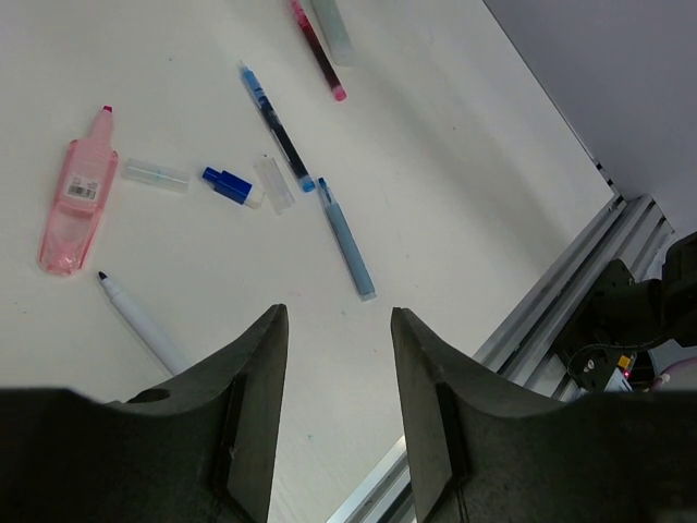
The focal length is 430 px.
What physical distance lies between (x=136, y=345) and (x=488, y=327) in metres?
0.289

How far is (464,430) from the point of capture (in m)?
0.067

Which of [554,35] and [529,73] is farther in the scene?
[554,35]

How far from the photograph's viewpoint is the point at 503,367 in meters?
0.384

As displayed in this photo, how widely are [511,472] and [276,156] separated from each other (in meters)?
0.310

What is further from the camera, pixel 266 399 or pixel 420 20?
pixel 420 20

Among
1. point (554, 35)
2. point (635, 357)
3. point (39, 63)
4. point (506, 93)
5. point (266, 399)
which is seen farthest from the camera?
point (554, 35)

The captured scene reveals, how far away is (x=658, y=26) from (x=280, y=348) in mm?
713

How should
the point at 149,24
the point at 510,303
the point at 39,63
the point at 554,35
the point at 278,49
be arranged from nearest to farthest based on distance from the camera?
1. the point at 39,63
2. the point at 149,24
3. the point at 278,49
4. the point at 510,303
5. the point at 554,35

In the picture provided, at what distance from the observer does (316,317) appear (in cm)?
30.3

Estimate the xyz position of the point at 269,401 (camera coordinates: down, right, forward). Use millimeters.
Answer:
(35, -21, 110)

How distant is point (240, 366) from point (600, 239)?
0.582 metres

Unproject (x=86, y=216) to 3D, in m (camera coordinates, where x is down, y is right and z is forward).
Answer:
(-0.028, -0.150, 0.240)

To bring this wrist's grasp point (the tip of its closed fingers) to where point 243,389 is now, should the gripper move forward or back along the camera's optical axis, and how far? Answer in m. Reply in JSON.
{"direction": "back", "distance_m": 0.068}

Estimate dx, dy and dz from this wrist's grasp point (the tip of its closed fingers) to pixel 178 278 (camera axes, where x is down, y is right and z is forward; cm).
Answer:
(-1.1, -10.5, 11.5)

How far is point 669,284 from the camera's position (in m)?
0.393

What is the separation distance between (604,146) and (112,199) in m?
0.711

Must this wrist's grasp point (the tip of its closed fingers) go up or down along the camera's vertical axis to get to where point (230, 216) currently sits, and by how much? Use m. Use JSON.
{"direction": "up", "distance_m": 0.054}

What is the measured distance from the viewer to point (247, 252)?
0.293 metres

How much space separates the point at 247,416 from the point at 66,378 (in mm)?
187

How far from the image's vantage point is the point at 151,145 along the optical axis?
28.4cm

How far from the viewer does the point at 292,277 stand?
0.304m

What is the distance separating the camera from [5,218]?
0.750ft

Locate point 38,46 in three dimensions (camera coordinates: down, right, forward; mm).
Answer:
(-140, -199, 269)

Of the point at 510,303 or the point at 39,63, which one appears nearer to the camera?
the point at 39,63

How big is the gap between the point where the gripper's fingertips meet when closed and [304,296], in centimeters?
15.7

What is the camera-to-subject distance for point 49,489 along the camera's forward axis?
0.110ft
